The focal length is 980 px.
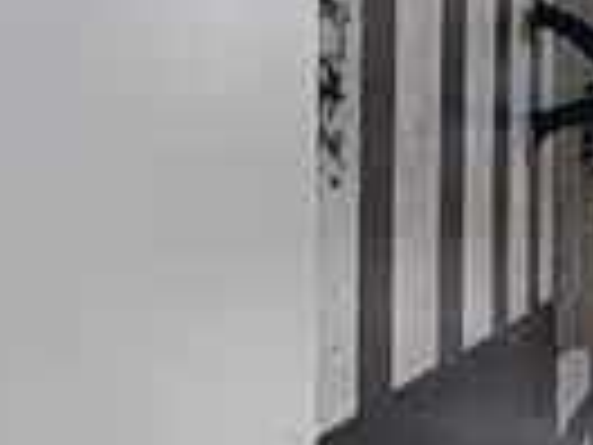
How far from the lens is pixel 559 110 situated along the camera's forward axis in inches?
224.68

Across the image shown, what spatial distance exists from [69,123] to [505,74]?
14.733ft

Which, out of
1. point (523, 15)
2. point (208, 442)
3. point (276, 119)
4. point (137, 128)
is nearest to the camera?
point (137, 128)

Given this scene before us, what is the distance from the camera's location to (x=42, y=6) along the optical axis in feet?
1.296

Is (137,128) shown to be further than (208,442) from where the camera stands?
No

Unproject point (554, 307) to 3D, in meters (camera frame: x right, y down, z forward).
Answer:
(1.689, 0.559, 6.200)

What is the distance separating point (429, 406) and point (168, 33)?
3.250m

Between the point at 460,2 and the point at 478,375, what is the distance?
162.8cm

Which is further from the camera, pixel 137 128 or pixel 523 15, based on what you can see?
pixel 523 15

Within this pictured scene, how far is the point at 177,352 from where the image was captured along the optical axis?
1.610 feet

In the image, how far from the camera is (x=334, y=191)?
2702mm

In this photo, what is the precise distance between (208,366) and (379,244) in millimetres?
2555

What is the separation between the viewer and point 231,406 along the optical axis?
1.779ft

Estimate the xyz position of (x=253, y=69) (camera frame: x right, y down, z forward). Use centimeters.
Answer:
(-2.1, -8.5, 55.5)

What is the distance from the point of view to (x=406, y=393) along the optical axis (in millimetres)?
3309

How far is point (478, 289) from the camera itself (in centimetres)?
424.4

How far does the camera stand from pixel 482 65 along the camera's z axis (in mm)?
4235

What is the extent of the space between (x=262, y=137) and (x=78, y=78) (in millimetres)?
169

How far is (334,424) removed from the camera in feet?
8.972

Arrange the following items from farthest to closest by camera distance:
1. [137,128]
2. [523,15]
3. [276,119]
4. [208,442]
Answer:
[523,15] > [276,119] > [208,442] > [137,128]

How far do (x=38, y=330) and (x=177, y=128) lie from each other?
0.428 feet

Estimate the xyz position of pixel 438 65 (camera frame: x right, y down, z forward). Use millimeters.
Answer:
(532, -584, 3581)
